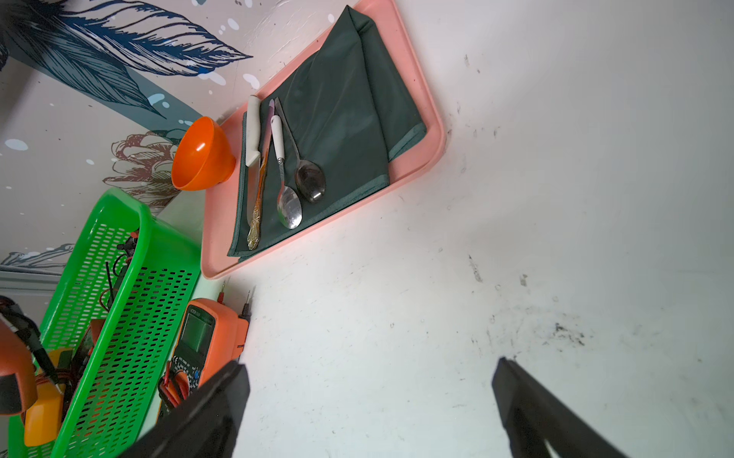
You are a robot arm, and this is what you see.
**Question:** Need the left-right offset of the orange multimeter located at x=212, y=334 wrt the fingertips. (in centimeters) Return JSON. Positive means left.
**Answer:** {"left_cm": 17.4}

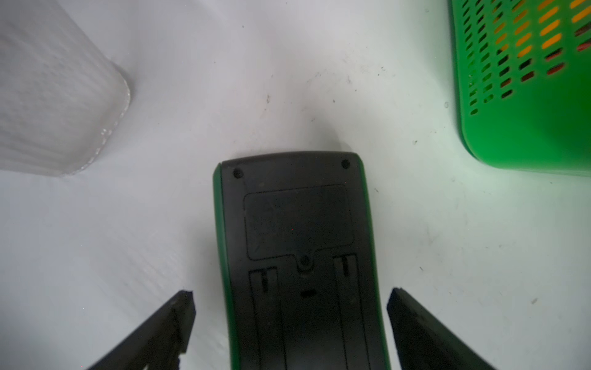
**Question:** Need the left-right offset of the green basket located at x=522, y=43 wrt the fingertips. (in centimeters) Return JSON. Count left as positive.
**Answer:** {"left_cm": -14.0}

